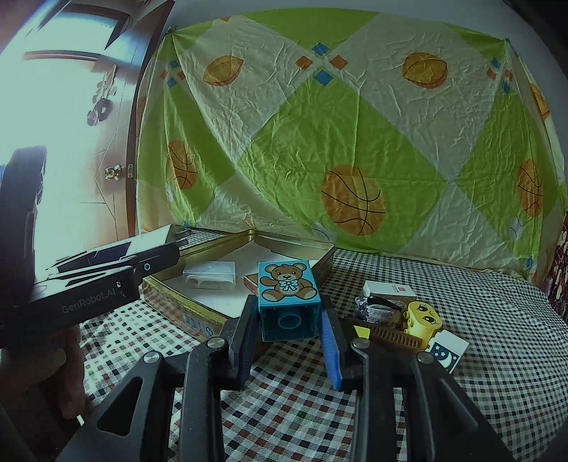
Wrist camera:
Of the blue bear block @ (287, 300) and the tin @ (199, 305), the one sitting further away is the tin.
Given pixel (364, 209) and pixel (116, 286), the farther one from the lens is pixel (364, 209).
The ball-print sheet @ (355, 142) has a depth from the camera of 437 millimeters.
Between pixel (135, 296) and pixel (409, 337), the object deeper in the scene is pixel (409, 337).
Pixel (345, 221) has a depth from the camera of 491 millimeters.
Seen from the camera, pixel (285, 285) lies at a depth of 114 millimeters.
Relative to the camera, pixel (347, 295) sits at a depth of 324 millimeters.
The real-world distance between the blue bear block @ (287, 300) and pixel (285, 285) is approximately 11 millimeters.
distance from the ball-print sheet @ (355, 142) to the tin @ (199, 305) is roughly 449 millimeters
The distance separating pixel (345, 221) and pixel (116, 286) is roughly 468 millimeters.
